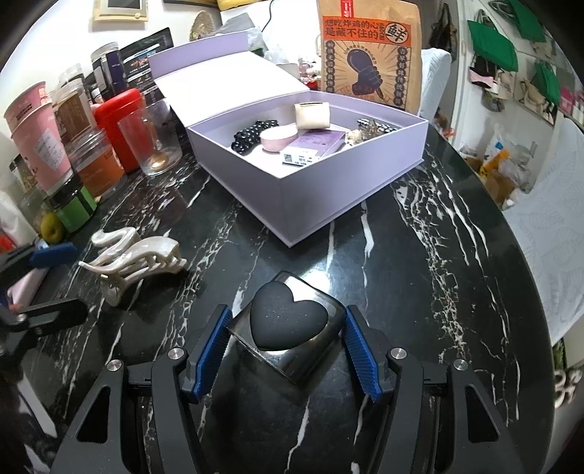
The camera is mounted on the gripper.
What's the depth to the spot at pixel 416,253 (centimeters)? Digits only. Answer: 15.1
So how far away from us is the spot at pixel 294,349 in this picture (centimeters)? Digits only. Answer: 8.8
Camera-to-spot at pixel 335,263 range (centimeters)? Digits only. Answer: 15.5
